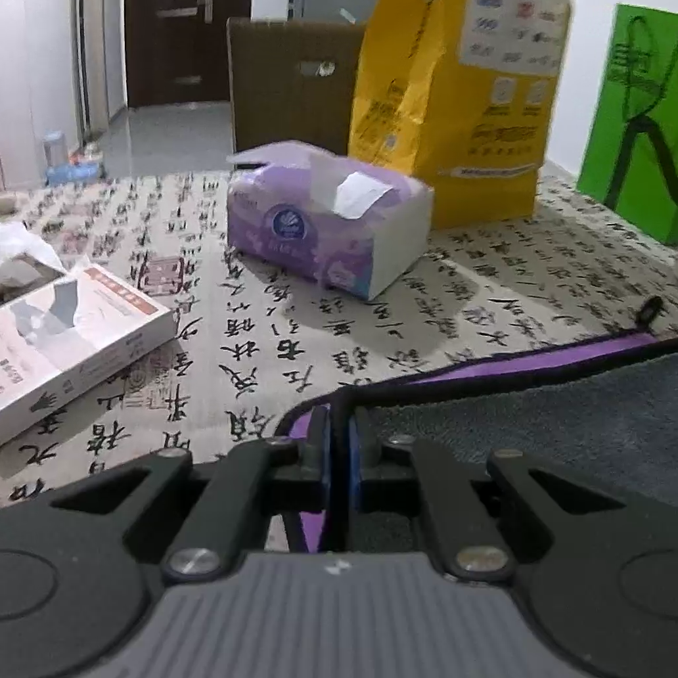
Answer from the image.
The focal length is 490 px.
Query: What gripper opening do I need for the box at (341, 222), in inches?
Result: around 3.6 in
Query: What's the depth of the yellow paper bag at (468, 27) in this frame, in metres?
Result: around 0.336 m
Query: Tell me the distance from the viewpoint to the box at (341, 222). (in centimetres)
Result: around 31.8 cm
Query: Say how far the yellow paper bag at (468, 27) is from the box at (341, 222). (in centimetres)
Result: around 19.4 cm
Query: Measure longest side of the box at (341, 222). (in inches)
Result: around 6.3 in
